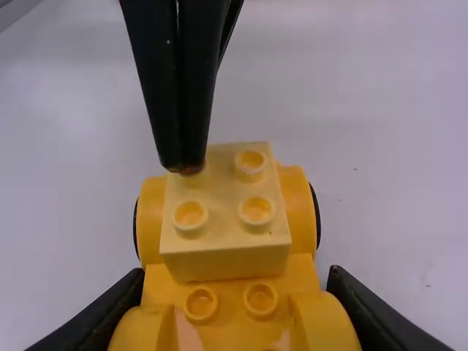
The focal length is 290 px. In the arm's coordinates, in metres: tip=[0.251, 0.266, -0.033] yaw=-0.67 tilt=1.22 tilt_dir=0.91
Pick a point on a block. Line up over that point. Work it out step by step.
Block: at (225, 257)
Going straight down, the gripper lands at: (237, 283)
Offset right in the picture ≈ -0.003 m
Offset up in the picture ≈ -0.003 m
Picture right, in the arm's axes = (cos(yaw), sin(yaw)) = (cos(-0.67), sin(-0.67)) = (0.784, -0.621)
Picture up, in the arm's axes = (-sin(yaw), cos(yaw)) = (0.621, 0.784)
Move = offset right × picture right + offset up × picture up = -0.003 × (0.784, -0.621) + (-0.003) × (0.621, 0.784) = (-0.004, 0.000) m
Goal = tip + move = (0.251, 0.266) + (-0.004, 0.000) = (0.247, 0.266) m
Length of the move = √((-0.004)² + 0.000²) = 0.004 m
Lined up before moving (within 0.02 m)? 0.004 < 0.02, so yes
